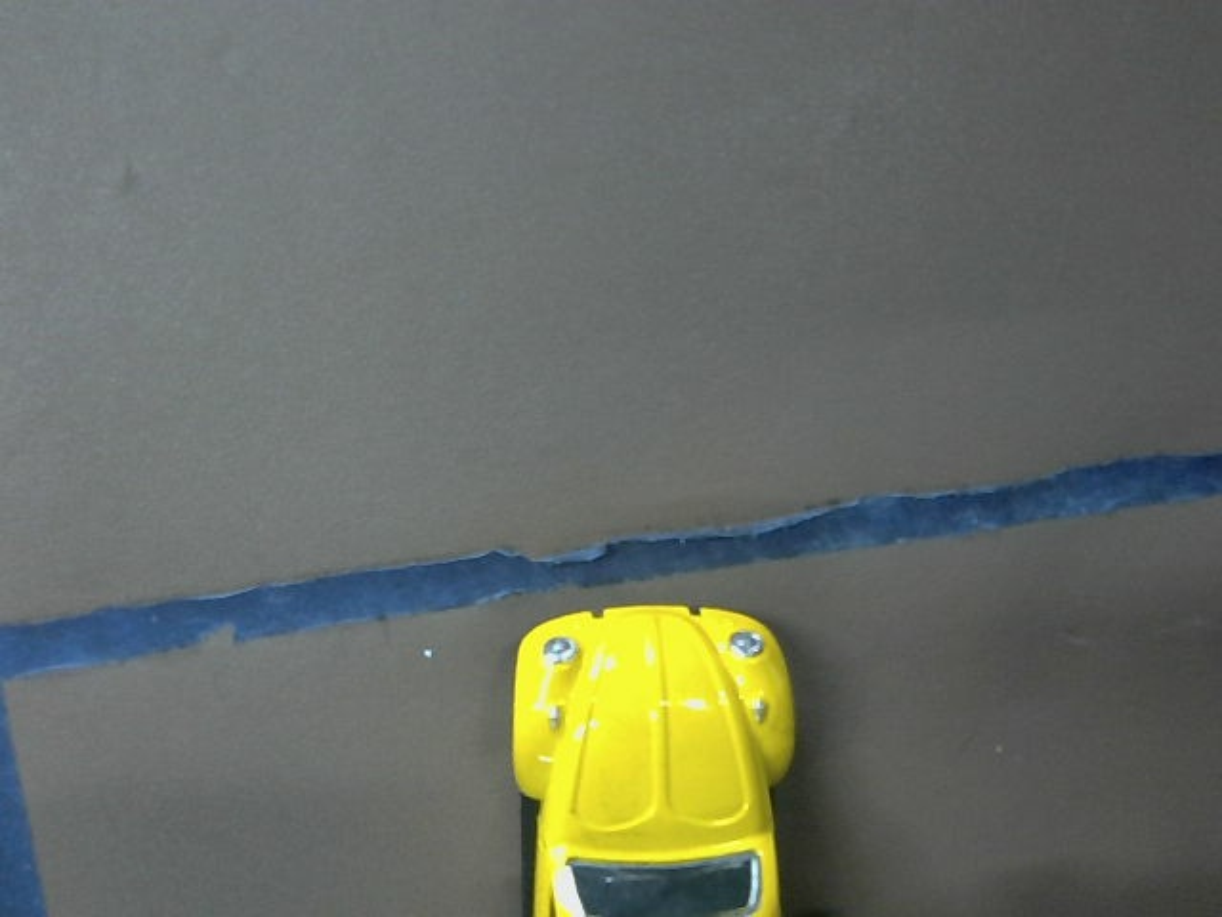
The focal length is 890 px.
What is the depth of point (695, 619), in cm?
15.6
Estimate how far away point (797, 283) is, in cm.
16.5
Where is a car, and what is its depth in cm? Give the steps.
Pixel: (652, 707)
Edge pixels: (514, 761), (789, 761)
Apparent size = 789 - 514 = 275 px
True size ≈ 4.6 cm
Distance = focal length × true size / apparent size = 890 × 4.6 / 275 = 14.9 cm
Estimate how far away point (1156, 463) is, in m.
0.171
